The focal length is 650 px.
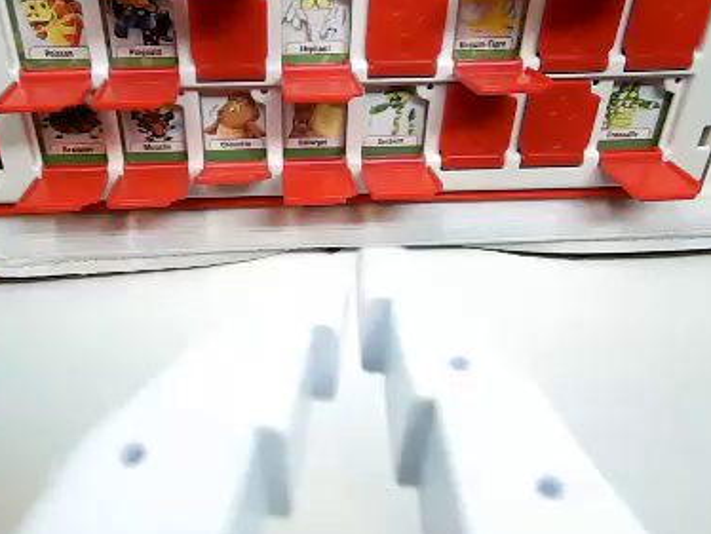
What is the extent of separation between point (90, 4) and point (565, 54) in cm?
17.3

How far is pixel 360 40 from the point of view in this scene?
234 mm

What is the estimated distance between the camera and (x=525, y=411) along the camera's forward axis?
7.2 centimetres

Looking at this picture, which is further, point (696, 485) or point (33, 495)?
point (696, 485)

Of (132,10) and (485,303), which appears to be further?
(485,303)

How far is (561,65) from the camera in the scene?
0.818 feet

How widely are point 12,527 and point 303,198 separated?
0.170 metres

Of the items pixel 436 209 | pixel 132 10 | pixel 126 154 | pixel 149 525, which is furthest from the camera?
pixel 436 209

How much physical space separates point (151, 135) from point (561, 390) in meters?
0.199

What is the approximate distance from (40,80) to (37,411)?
0.441 ft

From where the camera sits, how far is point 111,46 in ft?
0.747

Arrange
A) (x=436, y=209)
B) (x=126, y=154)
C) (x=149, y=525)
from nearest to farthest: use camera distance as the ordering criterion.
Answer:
(x=149, y=525), (x=126, y=154), (x=436, y=209)

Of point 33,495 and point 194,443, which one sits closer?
point 194,443

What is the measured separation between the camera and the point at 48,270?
0.271 m

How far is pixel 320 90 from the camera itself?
0.220m

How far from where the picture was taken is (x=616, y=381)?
29.6 centimetres

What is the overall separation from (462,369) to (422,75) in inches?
7.32

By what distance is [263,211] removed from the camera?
27.5 centimetres

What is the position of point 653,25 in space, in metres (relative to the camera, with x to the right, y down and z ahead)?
(0.107, -0.088, 0.245)

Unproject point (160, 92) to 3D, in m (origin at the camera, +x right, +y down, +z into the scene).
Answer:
(-0.069, -0.062, 0.223)

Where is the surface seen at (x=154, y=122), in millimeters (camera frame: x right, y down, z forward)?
(-78, -56, 246)

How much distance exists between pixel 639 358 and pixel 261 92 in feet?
0.638

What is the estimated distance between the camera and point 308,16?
0.232 metres
